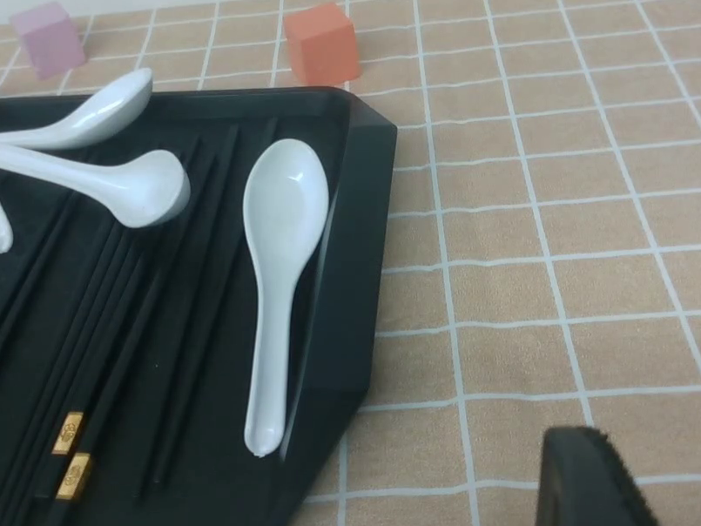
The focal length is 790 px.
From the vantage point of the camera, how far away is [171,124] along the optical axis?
0.51 m

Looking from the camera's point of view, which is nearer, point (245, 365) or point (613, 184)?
point (245, 365)

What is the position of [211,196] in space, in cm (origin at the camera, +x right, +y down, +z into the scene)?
(-7.9, -3.8, 44.8)

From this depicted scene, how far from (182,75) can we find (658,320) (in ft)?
1.22

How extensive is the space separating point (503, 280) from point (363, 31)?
27.7 centimetres

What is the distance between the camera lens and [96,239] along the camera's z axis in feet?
1.41

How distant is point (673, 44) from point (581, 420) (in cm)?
29.3

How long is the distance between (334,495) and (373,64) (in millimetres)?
329

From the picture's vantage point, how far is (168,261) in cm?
40.9

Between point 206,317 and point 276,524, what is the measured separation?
0.13 metres

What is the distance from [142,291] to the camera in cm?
39.4

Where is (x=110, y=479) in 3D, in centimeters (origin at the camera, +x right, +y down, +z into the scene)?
(-9.7, 8.7, 31.5)

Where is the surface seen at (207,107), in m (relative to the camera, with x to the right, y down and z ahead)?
(-0.090, -0.098, 0.503)

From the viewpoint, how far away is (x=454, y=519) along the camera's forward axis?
284 millimetres

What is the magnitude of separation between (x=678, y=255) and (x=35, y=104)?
402 millimetres

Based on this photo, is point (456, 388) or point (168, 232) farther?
point (168, 232)

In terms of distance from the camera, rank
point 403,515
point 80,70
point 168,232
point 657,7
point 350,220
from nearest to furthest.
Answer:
point 403,515, point 350,220, point 168,232, point 657,7, point 80,70

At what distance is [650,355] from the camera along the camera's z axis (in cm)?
32.6

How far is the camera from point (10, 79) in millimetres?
583

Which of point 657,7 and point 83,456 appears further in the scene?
point 657,7

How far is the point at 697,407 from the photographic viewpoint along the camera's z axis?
0.30m

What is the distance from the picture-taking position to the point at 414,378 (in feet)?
1.10

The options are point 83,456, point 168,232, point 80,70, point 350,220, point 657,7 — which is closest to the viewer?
point 83,456
